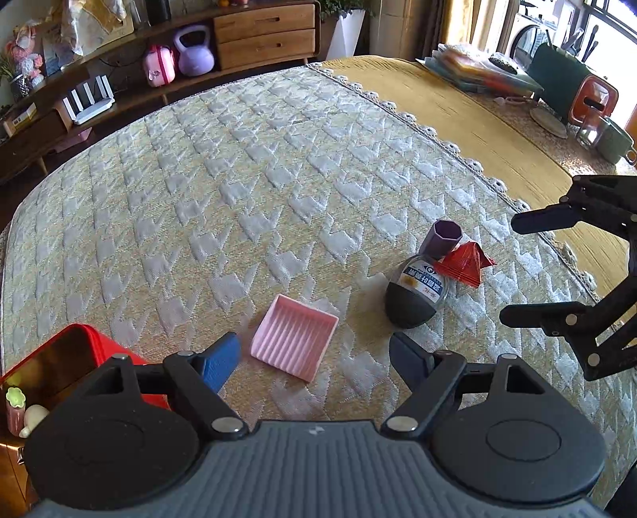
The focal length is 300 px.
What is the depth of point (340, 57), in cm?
135.9
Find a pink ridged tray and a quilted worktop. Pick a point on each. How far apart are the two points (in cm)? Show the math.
Pink ridged tray: at (294, 343), depth ≈ 17.8 cm
Quilted worktop: at (239, 191), depth ≈ 25.1 cm
Offset in the image plane ≈ 12.4 cm
Depth offset = 25.1 - 17.8 = 7.3 cm
Total distance = √(offset in the image plane² + depth offset²) = √(12.4² + 7.3²) = 14.4 cm
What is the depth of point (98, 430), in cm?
4.5
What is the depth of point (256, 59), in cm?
119.2
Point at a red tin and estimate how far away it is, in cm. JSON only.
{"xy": [76, 359], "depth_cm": 13.1}
